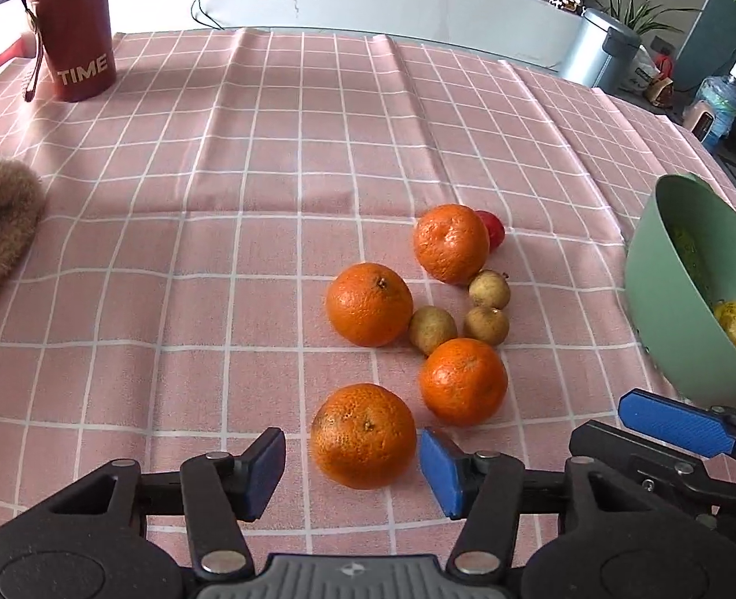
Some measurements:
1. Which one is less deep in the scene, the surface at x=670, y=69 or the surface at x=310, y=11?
The surface at x=310, y=11
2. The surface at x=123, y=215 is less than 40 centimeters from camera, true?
Yes
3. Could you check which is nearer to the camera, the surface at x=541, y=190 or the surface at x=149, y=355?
The surface at x=149, y=355
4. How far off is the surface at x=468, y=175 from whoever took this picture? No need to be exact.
Approx. 33 centimeters
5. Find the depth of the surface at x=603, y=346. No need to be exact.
Approx. 26 centimeters
